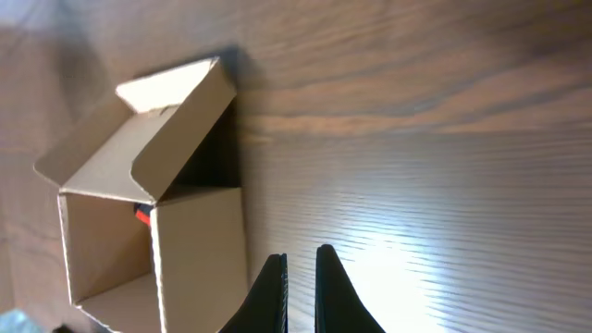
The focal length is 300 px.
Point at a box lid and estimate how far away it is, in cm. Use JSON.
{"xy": [120, 157], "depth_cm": 31.5}
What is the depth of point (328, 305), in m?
0.06
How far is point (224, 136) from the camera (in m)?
0.32
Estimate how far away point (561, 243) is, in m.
0.18
